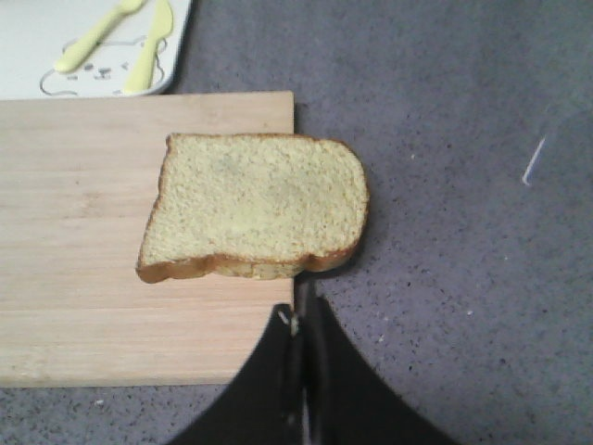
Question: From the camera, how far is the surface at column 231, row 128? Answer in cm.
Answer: Close to 36.4 centimetres.

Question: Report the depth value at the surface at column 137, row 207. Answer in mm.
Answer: It's 323 millimetres away.

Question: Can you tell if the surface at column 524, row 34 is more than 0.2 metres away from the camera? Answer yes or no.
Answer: Yes.

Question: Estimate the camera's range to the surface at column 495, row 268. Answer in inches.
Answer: I'd estimate 11.8 inches.

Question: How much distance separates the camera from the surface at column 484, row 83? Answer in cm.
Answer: Depth: 40.7 centimetres.

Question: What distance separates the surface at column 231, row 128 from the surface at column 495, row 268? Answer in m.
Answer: Close to 0.218 metres.

